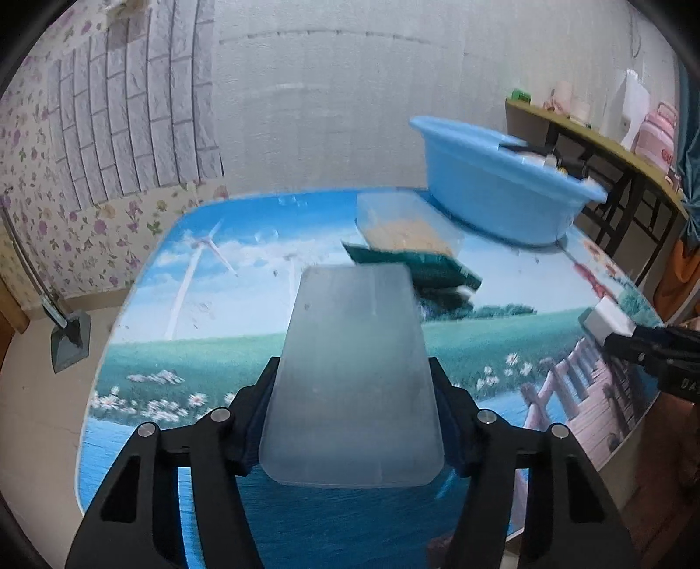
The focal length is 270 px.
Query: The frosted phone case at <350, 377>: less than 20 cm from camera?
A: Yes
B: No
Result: A: Yes
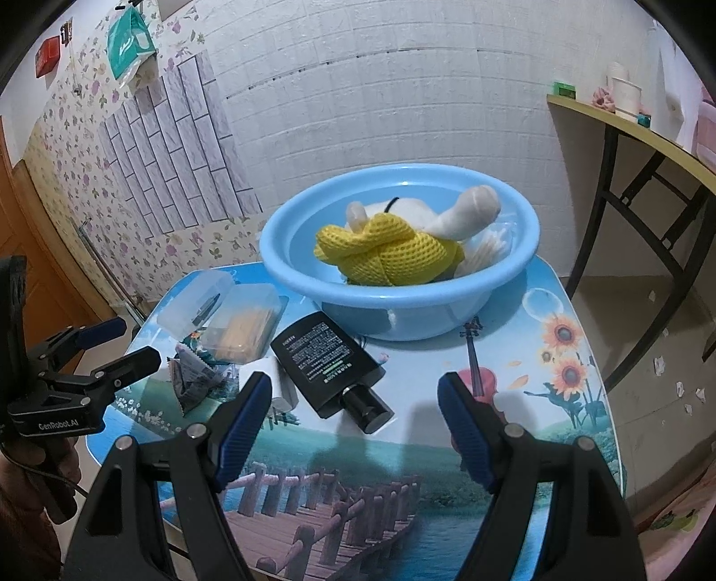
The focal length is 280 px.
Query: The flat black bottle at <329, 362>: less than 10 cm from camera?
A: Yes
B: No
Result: B: No
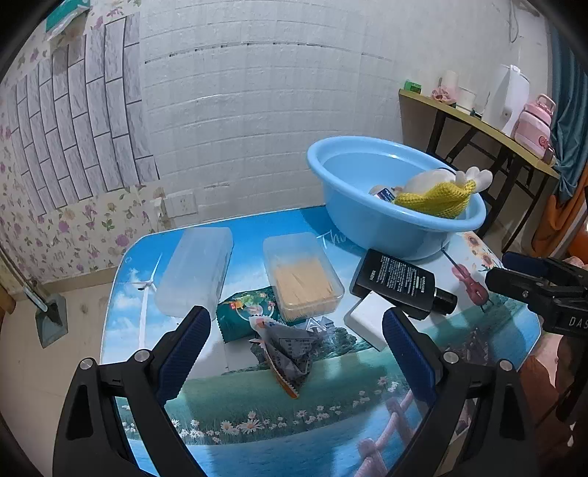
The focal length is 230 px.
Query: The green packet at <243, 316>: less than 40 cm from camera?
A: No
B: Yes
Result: B: Yes
